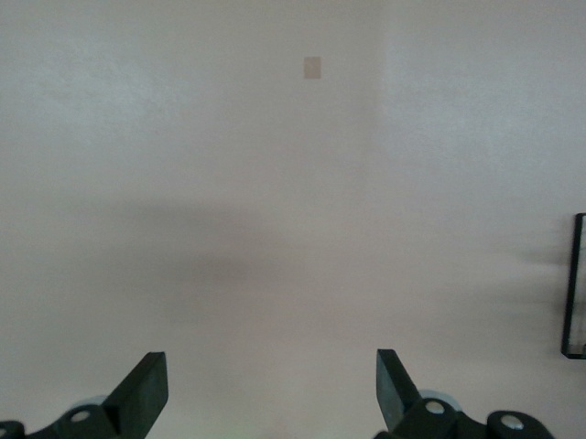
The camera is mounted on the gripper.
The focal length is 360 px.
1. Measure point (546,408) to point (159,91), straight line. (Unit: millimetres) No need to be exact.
Roughly 784mm in a straight line.
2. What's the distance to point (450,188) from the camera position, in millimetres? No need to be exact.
About 518mm from the camera.
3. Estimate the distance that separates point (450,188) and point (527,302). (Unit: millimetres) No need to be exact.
Approximately 215mm.
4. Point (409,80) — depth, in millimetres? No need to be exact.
It's roughly 496mm from the lens.
